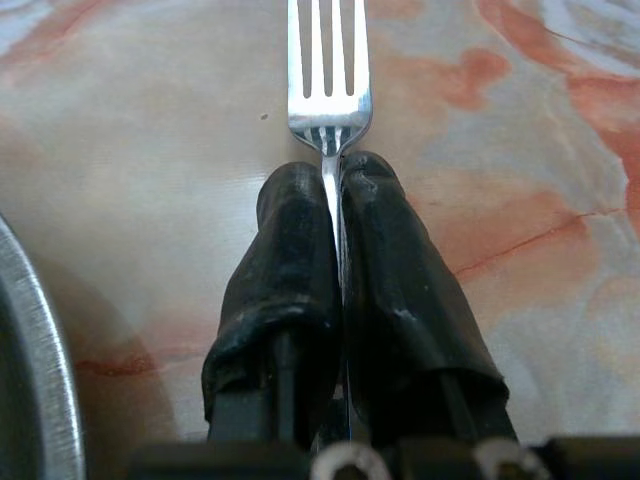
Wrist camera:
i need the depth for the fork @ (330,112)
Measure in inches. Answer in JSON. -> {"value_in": 4.8}
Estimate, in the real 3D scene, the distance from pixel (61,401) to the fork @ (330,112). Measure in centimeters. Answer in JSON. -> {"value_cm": 9.8}
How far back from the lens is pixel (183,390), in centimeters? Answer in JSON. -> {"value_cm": 8.5}
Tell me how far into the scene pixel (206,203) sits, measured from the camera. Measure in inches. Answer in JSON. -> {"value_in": 4.3}
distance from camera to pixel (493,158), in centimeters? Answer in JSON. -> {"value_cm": 12.7}
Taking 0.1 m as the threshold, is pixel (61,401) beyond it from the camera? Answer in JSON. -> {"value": false}
